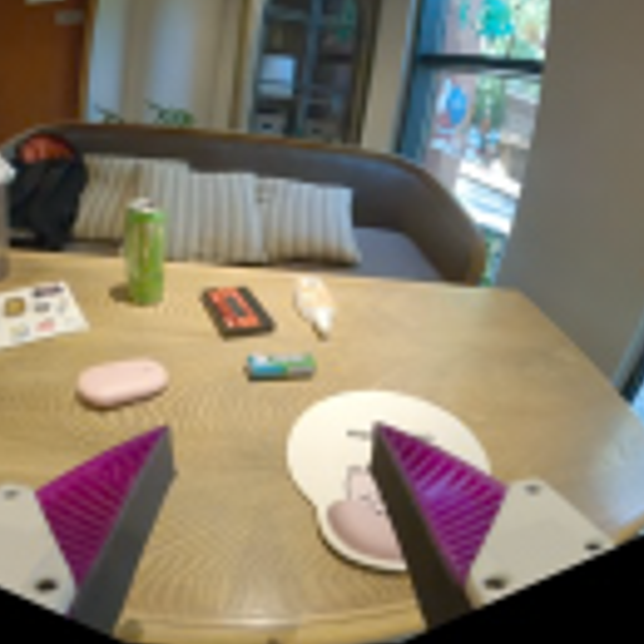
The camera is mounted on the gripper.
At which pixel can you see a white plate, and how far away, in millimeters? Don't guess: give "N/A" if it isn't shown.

(x=359, y=448), 452 mm

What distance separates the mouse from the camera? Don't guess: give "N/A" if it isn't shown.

439 mm

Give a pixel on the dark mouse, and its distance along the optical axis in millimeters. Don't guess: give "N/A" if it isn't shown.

N/A

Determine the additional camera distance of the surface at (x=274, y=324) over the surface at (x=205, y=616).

350 mm

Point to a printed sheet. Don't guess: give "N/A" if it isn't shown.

(x=12, y=319)

